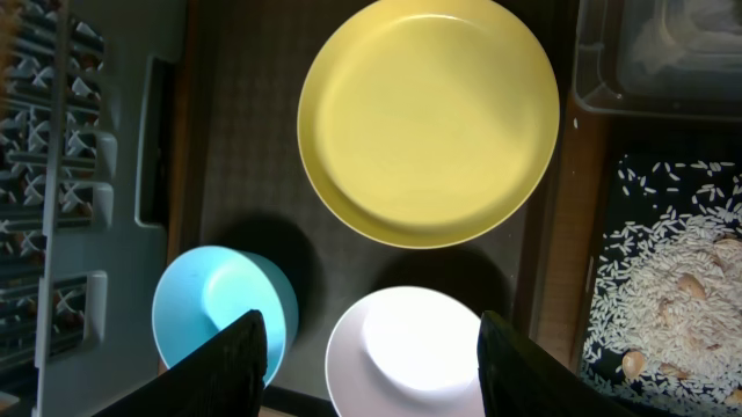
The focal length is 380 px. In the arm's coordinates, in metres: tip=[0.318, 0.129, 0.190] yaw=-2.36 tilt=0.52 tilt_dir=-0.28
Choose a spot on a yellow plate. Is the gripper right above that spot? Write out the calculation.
Yellow plate: at (429, 126)
Going straight down, the gripper lands at: (438, 258)
Gap right in the picture ≈ -0.006 m
Gap up in the picture ≈ 0.099 m
Picture right, in the arm's axes = (cos(yaw), sin(yaw)) = (cos(-2.36), sin(-2.36)) = (-0.710, -0.704)
Picture up, in the arm's axes = (-sin(yaw), cos(yaw)) = (0.704, -0.710)
Move = gap right · picture right + gap up · picture up = -0.006 · (-0.710, -0.704) + 0.099 · (0.704, -0.710) = (0.074, -0.066) m
New position = tip + move = (0.318, 0.129) + (0.074, -0.066) = (0.392, 0.063) m
Distance to move = √(0.074² + (-0.066)²) = 0.099 m
Lined up (within 0.02 m)? 0.099 ≥ 0.02, so no
